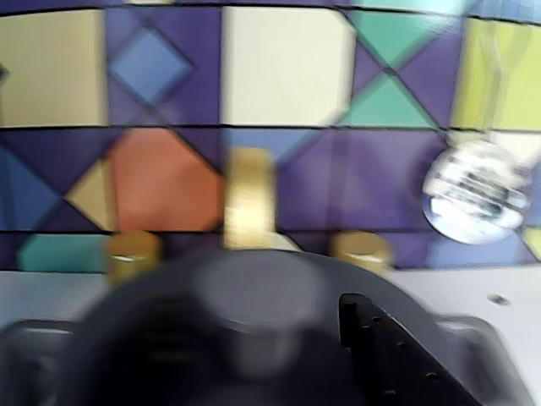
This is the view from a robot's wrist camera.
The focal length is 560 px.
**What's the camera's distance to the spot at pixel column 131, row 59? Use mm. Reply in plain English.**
That's 267 millimeters.

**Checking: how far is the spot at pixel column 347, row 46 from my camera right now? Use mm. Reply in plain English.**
I'd say 265 millimeters.

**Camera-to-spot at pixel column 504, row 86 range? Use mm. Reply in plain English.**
The depth is 275 millimeters.

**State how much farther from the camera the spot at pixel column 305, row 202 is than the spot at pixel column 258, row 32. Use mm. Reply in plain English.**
It's 41 millimeters farther away.

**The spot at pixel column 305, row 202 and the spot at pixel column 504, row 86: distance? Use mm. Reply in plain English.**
It's about 120 millimeters.

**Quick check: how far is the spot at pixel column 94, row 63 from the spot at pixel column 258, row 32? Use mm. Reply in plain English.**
Approximately 83 millimeters.

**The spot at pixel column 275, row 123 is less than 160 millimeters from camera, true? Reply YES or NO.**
NO

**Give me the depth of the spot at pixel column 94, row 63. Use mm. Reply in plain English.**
Around 268 millimeters.

